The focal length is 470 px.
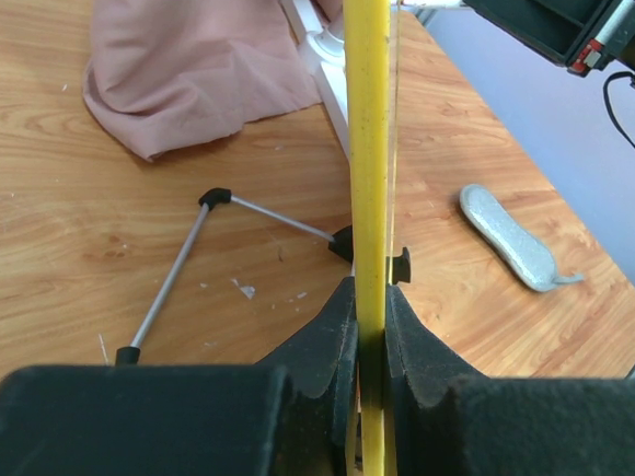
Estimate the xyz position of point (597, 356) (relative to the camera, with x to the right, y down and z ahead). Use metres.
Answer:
(0.315, 0.134, 0.497)

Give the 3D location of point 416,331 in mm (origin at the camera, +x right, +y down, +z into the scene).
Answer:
(21, 20, 99)

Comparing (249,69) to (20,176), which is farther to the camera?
(249,69)

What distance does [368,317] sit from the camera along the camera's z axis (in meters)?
0.103

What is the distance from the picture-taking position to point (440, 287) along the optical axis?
1.405 ft

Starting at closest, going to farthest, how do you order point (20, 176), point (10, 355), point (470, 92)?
point (10, 355)
point (20, 176)
point (470, 92)

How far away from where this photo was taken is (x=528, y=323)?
1.532 ft

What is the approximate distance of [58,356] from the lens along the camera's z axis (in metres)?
0.245

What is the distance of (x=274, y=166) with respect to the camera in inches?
16.24

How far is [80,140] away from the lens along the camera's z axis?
1.077 feet

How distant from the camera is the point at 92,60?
1.138 feet

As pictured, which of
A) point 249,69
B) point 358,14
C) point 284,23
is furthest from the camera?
point 284,23

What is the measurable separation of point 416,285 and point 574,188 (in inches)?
20.80

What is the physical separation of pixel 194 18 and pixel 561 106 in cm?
64.4

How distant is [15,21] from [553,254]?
56.0 cm

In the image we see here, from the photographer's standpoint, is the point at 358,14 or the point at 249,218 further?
the point at 249,218

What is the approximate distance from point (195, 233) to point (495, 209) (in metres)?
0.364

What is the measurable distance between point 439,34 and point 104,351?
0.899m

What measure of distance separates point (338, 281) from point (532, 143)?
62.5 cm

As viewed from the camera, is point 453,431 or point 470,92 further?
point 470,92

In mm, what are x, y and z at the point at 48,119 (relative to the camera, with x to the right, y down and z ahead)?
(-172, -77, 325)

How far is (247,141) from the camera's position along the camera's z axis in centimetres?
41.4

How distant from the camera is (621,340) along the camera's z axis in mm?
548
